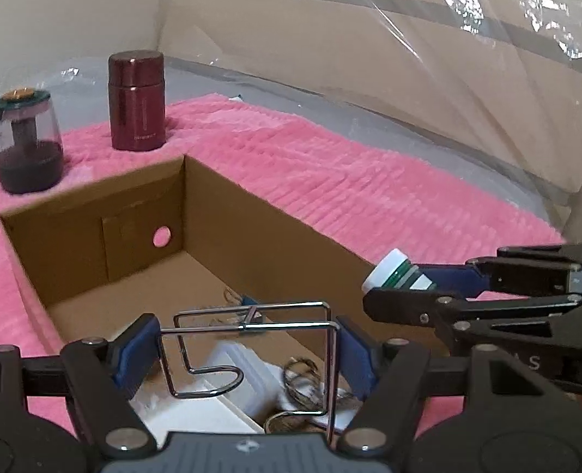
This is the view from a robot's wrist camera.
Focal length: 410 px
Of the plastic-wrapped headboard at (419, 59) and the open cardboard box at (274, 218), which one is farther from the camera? the plastic-wrapped headboard
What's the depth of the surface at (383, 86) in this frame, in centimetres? roughly 105.7 cm
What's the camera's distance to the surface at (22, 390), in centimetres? roughly 7.0 cm
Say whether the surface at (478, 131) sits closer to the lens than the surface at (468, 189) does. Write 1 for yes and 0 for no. 0
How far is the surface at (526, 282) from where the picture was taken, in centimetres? roughly 19.6 cm
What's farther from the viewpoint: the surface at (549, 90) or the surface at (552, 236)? the surface at (549, 90)
